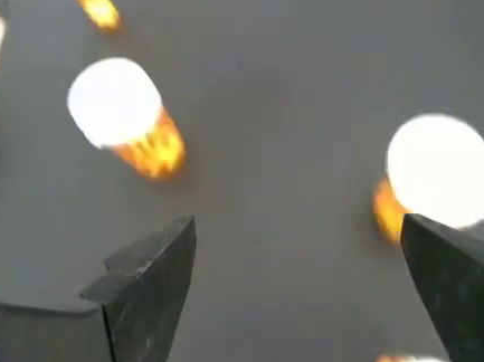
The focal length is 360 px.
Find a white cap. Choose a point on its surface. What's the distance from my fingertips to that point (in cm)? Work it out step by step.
Where the fingertips would meet: at (298, 227), depth ≈ 10.9 cm
White cap: at (113, 95), depth ≈ 20.1 cm
Ahead = object depth - fingertip depth = 20.1 - 10.9 = 9.2 cm
Right of the fingertips ≈ -9.4 cm
Down from the fingertips ≈ -5.8 cm
Total distance = √(ahead² + right² + down²) = √(9.2² + (-9.4)² + (-5.8)²) = 14.4 cm
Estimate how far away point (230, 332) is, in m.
0.207
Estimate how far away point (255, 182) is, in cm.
24.2
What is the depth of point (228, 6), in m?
0.306
